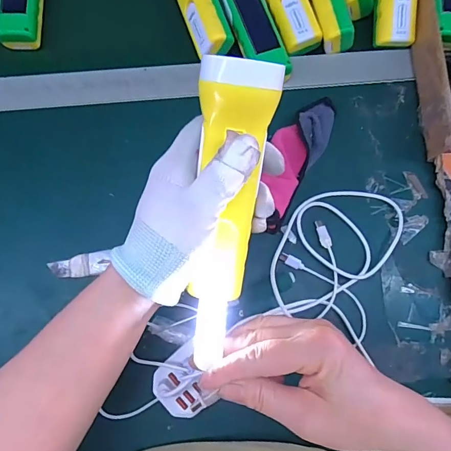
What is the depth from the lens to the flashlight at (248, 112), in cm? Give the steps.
Edge pixels: (250, 59), (198, 369)
True span across the view ≈ 21.1 cm
Span in pixels = √((250 - 198)² + (369 - 59)²) = 314 px
Focal length ≈ 390 px
Depth = focal length × true span / span in pixels = 390 × 21.1 / 314 = 26.2 cm
